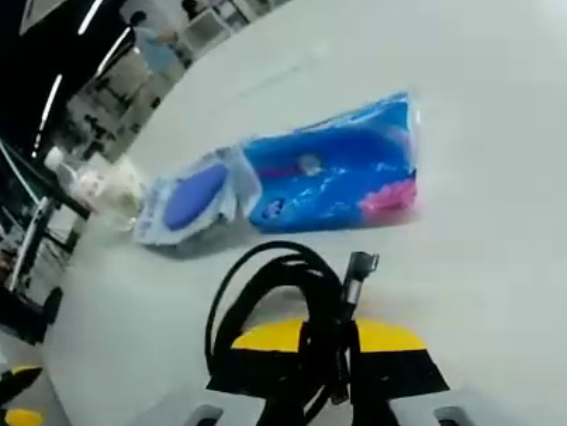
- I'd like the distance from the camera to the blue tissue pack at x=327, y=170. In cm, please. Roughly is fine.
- That's 21 centimeters.
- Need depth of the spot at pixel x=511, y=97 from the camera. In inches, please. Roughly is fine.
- Maybe 6 inches.
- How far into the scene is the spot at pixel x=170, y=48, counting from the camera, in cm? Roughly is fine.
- Maybe 310 centimeters.
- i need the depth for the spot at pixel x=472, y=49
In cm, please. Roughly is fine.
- Around 19 centimeters.
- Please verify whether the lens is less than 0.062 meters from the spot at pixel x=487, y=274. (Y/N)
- N
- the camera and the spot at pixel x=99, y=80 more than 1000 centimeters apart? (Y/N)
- N
